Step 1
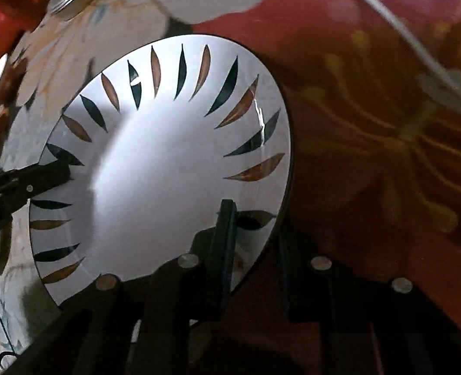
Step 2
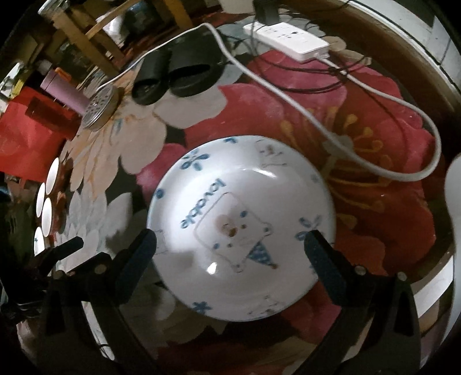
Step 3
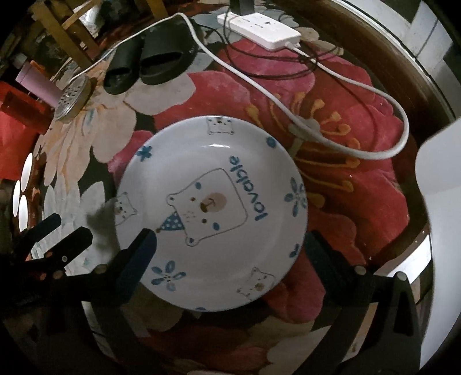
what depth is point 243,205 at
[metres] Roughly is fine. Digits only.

0.17

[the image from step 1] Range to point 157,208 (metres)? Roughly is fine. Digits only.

0.16

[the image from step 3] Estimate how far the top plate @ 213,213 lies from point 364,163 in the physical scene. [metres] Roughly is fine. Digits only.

0.21

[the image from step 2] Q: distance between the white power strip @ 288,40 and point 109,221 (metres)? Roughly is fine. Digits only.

0.46

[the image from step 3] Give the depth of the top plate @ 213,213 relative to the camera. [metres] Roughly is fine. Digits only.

0.17

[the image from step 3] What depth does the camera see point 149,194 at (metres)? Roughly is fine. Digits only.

0.18

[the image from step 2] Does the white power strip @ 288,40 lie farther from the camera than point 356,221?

yes

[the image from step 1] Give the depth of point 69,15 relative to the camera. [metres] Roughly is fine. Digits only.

0.31

